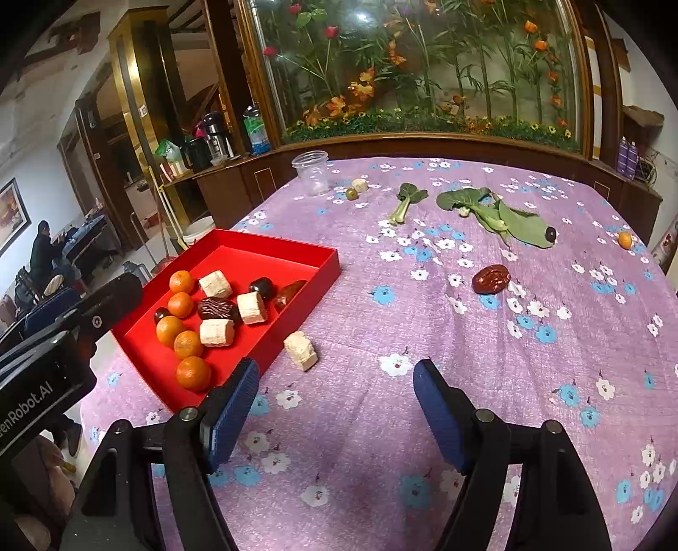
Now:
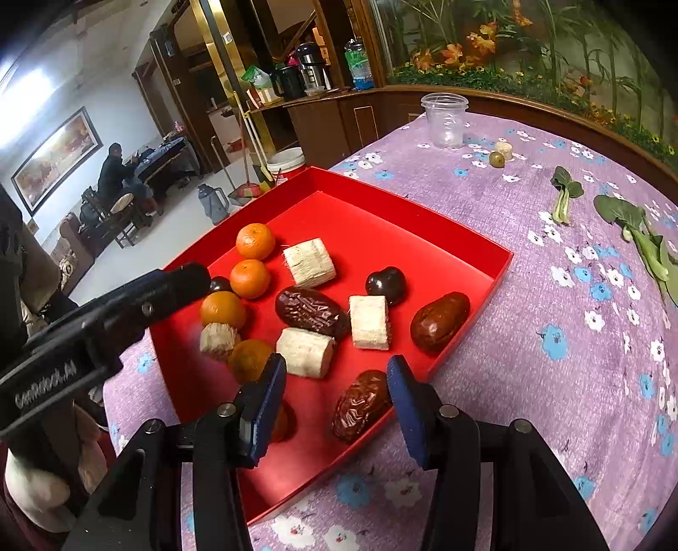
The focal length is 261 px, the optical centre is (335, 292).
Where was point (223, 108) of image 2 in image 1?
[139, 182]
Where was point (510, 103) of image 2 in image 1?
[390, 139]
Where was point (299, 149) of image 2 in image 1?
[210, 218]
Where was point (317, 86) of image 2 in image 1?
[221, 155]
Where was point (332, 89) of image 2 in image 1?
[234, 157]
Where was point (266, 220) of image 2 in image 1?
[187, 269]
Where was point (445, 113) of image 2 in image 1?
[311, 168]
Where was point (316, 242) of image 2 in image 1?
[217, 272]
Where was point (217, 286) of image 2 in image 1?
[161, 315]
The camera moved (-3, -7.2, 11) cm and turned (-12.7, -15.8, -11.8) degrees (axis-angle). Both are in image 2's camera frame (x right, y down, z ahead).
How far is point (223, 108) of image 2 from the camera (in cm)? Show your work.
In image 1: (139, 182)
Lens distortion: too large to triangulate
Estimated depth ≈ 340.7 cm
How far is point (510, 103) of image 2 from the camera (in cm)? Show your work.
In image 1: (390, 139)
Lens distortion: too large to triangulate
Estimated depth ≈ 69.0 cm
